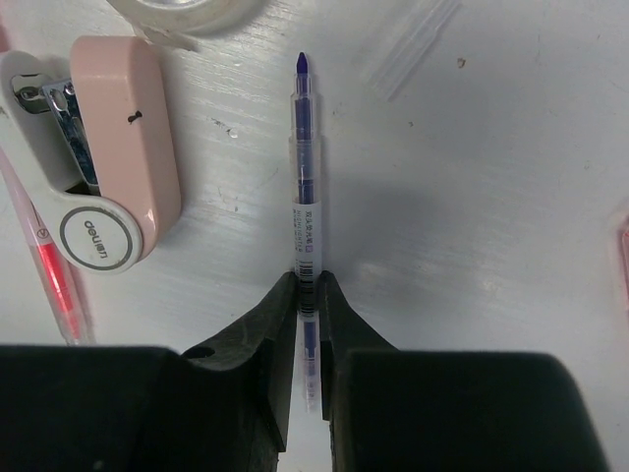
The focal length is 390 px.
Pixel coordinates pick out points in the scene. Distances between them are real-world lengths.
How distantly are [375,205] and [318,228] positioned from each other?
0.022m

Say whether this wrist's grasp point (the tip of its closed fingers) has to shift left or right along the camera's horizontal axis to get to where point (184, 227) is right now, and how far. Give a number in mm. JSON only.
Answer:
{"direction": "left", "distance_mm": 44}

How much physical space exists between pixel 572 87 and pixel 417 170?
0.053m

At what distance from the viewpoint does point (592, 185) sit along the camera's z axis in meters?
0.131

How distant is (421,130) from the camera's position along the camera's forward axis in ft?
0.407

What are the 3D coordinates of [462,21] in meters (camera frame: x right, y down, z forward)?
(0.041, -0.062, 0.111)

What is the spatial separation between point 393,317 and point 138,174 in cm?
10.6

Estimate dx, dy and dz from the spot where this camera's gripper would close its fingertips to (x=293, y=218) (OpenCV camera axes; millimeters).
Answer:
(-5, -24, -12)

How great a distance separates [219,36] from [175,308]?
101 millimetres

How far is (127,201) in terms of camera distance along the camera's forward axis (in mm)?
110

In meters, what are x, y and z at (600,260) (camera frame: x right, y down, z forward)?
(0.104, 0.010, 0.144)

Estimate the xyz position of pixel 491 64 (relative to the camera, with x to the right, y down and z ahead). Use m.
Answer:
(0.051, -0.051, 0.116)

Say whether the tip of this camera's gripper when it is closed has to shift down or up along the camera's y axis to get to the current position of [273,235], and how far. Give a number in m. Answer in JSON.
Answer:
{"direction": "up", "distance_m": 0.018}

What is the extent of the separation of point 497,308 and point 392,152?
78 millimetres

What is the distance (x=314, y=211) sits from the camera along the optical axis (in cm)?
13.4

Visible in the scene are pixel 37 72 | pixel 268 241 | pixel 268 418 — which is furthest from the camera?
pixel 268 241

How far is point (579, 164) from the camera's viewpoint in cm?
12.8

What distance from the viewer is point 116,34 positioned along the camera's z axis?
0.113m

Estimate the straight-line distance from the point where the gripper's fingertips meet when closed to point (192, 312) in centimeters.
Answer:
4.9

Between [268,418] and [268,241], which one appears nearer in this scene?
[268,418]

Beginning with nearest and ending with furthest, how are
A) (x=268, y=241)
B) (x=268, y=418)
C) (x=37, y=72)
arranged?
(x=268, y=418) < (x=37, y=72) < (x=268, y=241)

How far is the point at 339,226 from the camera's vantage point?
139mm

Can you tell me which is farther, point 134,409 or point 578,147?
point 578,147

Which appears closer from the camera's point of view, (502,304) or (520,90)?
(520,90)

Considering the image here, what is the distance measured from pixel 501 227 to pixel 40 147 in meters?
0.147

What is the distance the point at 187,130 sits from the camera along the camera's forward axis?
0.408 feet

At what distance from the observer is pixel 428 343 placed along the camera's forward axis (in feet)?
0.528
